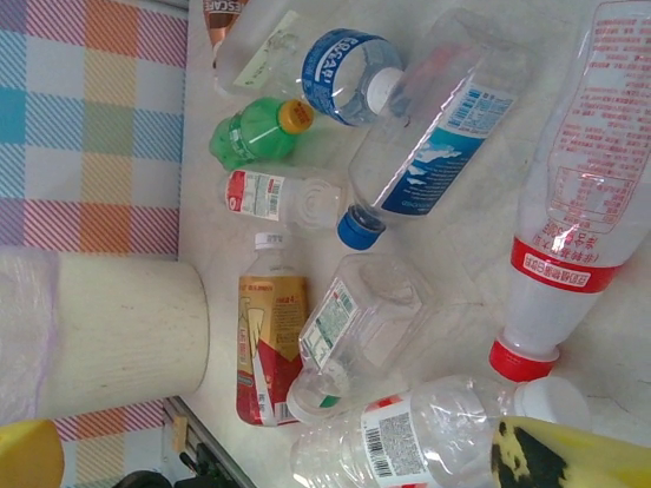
Q: Which image half, left or right, should the arm drop a lid in so it is on the other side from the red label seen at [571, 277]?
A: left
Q: Because of the red label seen at [571, 277], which side of the frame is the safe lane, left or right?
A: left
Q: If the red label seen at [571, 277] were picked up and set down right beside the yellow cap seen at [295, 113], would it have moved mostly away from the camera or toward the camera?
A: away from the camera
Q: In a left-right mirrored copy of the photo, which side of the yellow cap seen at [295, 113] is the bottle seen at [419, 442] on, left or right?
A: left
Q: Which side of the gripper, from the camera's view, would an incorrect description put the bottle seen at [419, 442] on, left or right?
A: left
Q: Does the red label seen at [571, 277] miss out on being the less distant of it and the yellow cap seen at [295, 113] from the lens?
A: no
